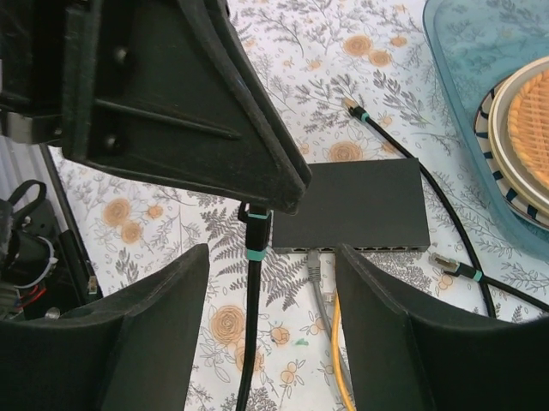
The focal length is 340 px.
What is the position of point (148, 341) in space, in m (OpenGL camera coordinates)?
(-0.029, -0.031, -0.078)

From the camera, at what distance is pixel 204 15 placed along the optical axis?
10.5 centimetres

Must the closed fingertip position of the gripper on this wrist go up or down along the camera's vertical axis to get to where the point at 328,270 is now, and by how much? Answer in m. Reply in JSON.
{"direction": "down", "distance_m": 0.046}

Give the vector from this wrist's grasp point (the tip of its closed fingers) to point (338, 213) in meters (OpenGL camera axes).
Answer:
(0.068, 0.015, -0.207)

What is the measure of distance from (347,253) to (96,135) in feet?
0.322

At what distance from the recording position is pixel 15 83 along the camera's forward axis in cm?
10.1

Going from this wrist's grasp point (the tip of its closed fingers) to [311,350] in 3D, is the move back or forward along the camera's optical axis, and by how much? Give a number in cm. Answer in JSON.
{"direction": "forward", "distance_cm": 18.2}

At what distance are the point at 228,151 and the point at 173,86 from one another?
1.14 inches

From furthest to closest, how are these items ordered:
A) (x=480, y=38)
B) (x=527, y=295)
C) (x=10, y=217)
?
(x=480, y=38), (x=10, y=217), (x=527, y=295)

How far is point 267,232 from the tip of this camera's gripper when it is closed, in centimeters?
1.0

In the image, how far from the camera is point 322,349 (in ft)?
1.083

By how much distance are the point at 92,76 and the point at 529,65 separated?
414 millimetres

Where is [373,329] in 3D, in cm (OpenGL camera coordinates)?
(2.6, -3.2, -8.8)

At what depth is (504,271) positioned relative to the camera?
1.071 ft

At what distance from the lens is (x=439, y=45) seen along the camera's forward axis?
355 millimetres

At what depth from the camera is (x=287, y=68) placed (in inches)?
19.06

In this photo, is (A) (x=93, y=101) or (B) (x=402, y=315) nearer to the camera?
(B) (x=402, y=315)

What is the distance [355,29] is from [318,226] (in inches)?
12.61

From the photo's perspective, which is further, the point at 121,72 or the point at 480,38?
the point at 480,38

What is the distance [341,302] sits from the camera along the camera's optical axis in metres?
0.130

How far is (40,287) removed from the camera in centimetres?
41.1

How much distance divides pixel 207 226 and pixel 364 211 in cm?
18.5

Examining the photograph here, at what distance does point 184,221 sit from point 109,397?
36.1cm

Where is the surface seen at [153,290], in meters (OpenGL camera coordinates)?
(-0.033, -0.022, -0.090)

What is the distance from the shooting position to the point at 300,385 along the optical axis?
32.1 centimetres

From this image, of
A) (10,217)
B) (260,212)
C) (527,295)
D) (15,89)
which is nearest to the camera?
(15,89)

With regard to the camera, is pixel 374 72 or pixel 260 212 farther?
pixel 374 72
